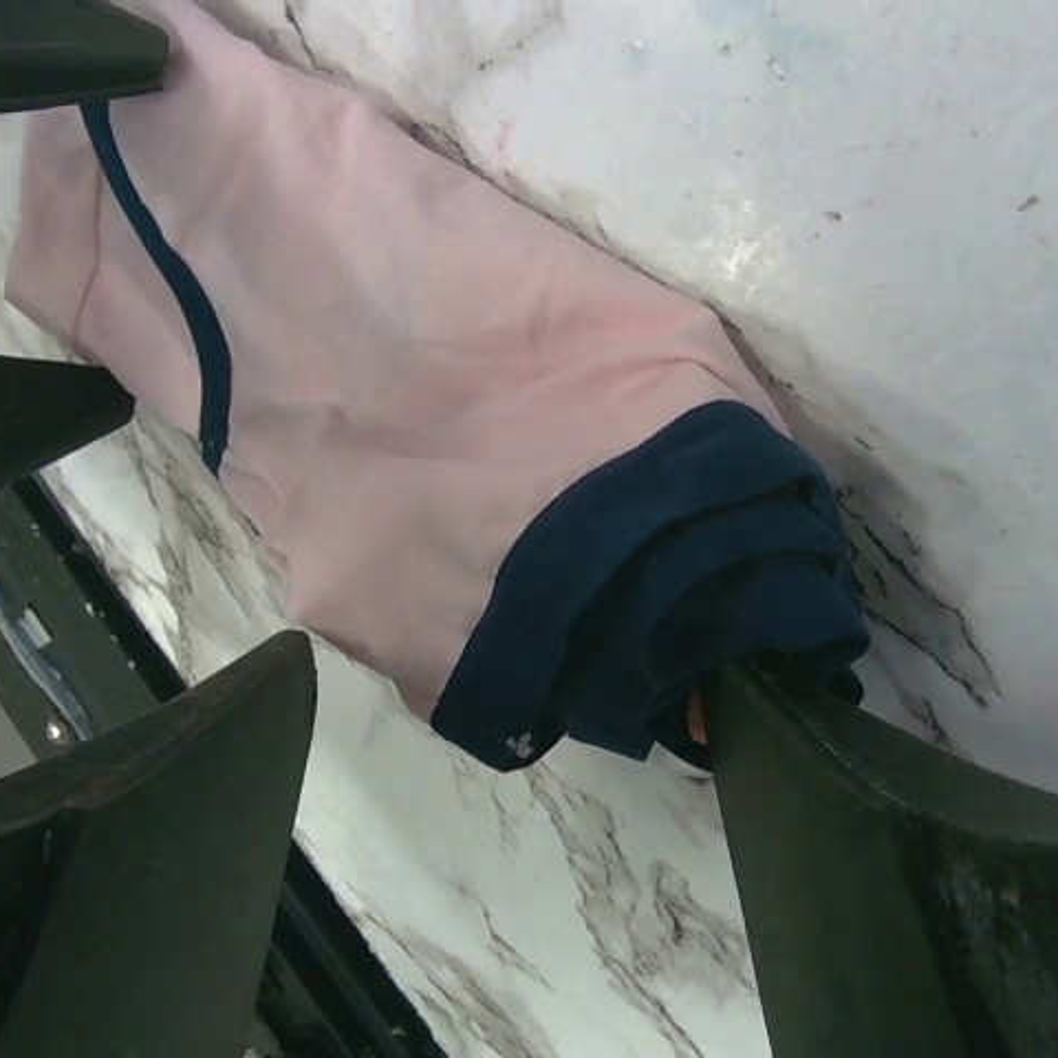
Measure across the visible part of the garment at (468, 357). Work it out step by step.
Real span ≈ 8.2 cm
Edges: (289, 586), (566, 232)
Span in pixels = √((566 - 289)² + (586 - 232)²) = 449 px
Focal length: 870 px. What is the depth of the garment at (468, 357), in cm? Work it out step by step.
Depth = focal length × real span / span in pixels = 870 × 8.2 / 449 = 15.9 cm
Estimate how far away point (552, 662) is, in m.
0.13
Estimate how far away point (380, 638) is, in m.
0.15
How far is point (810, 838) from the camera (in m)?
0.09
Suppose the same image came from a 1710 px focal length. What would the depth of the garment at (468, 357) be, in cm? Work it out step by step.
Depth = focal length × real span / span in pixels = 1710 × 8.2 / 449 = 31.2 cm
